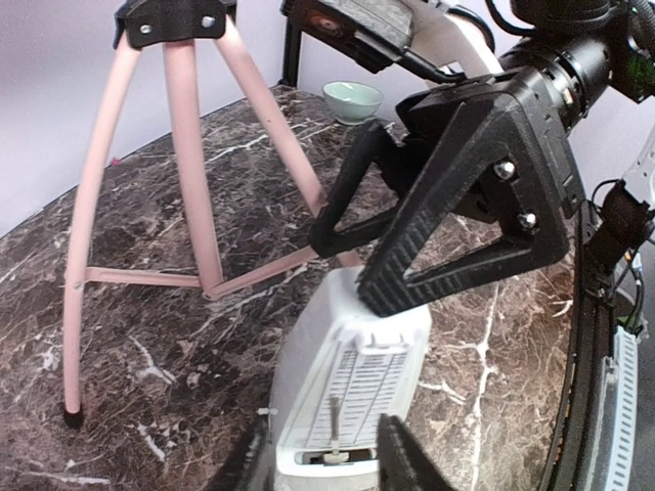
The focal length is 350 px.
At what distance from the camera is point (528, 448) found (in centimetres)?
25.7

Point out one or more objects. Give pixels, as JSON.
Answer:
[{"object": "pale-green bowl", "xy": [353, 99]}]

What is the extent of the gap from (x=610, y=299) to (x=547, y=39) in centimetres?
43.6

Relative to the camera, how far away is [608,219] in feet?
1.279

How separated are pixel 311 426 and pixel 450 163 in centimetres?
14.8

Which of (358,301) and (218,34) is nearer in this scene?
(358,301)

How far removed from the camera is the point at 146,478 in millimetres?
217

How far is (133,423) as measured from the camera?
0.247 metres

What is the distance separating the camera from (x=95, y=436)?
23.1 cm

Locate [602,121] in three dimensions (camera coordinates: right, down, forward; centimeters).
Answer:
(55.1, -24.4, 49.7)

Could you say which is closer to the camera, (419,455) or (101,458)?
(419,455)

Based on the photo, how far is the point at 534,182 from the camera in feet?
0.319

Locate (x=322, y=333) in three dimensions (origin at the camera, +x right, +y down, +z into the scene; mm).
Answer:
(1, 33, 130)

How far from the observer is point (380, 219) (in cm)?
18.8

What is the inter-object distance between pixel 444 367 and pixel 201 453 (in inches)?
9.37

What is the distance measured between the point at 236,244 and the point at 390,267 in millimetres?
320

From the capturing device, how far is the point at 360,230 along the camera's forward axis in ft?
0.618
